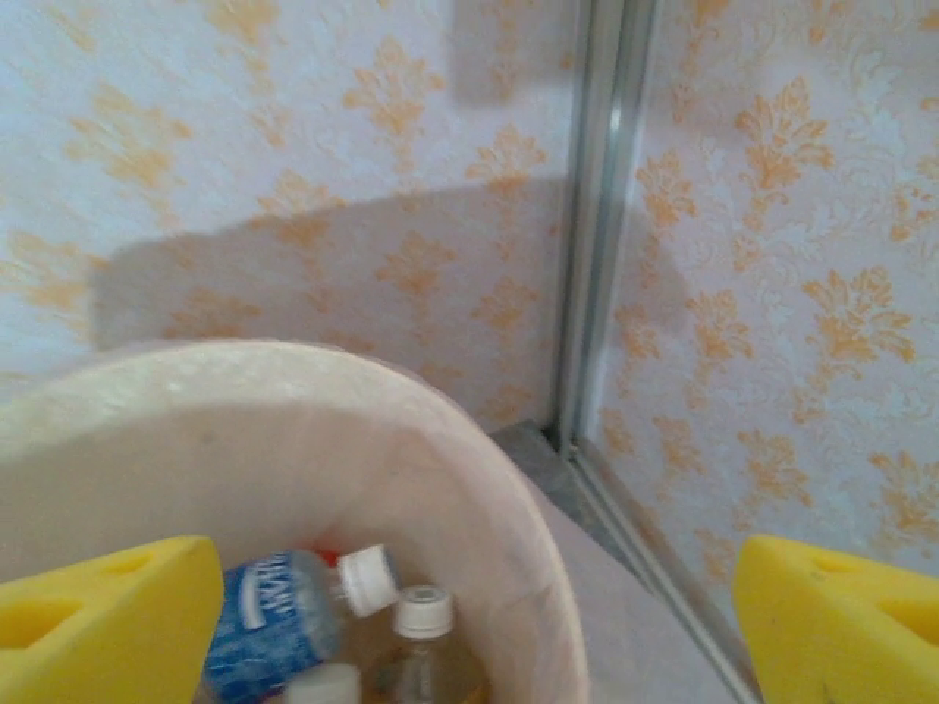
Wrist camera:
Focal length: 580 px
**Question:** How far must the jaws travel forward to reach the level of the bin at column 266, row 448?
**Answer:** Approx. 16.3 centimeters.

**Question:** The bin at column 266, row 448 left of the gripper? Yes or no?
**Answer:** yes

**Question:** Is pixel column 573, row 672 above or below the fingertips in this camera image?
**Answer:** Below.

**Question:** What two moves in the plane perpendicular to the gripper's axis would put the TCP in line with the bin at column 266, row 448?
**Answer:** 10.3 centimeters left, 9.5 centimeters down.

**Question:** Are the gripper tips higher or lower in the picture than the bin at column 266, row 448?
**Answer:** Lower.

